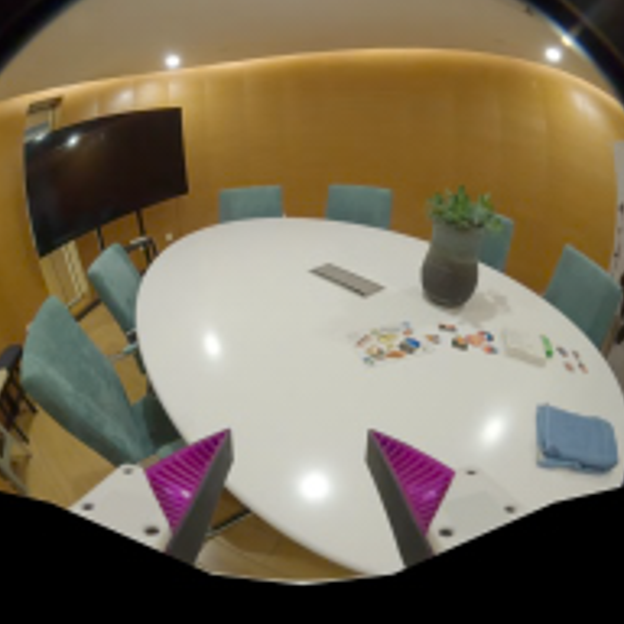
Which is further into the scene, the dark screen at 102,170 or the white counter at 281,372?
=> The dark screen
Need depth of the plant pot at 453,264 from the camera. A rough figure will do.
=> 80 cm
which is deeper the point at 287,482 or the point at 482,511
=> The point at 287,482
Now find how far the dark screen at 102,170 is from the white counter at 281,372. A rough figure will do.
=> 249 cm
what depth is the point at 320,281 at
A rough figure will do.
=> 108 cm
